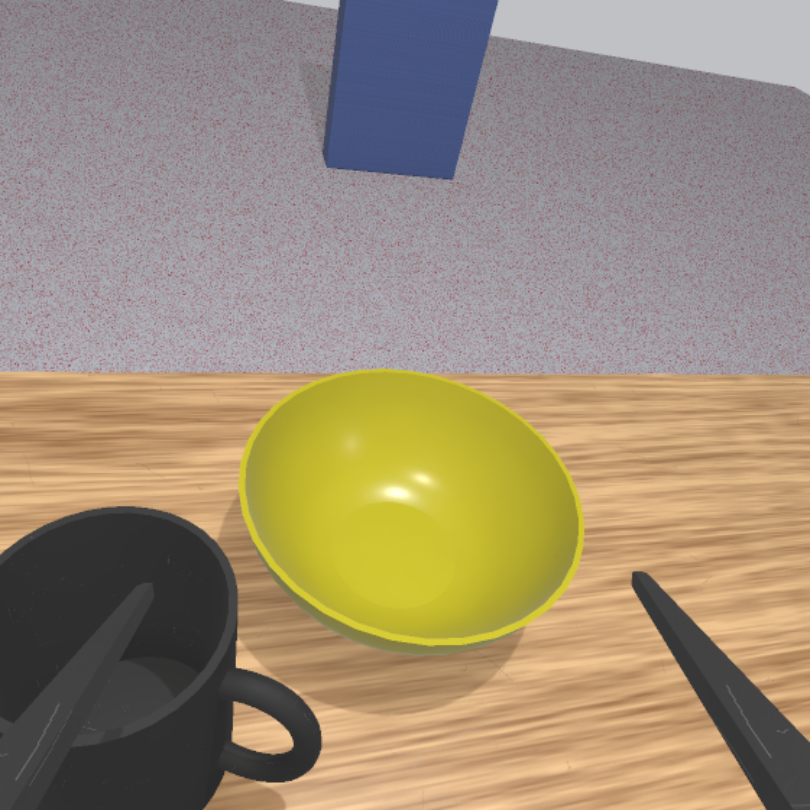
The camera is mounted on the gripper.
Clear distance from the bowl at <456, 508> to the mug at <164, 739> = 3 centimetres
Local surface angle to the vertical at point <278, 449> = 23°
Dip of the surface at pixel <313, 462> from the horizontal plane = 51°
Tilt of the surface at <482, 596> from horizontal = 40°
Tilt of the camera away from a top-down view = 49°
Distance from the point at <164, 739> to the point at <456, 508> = 23 centimetres
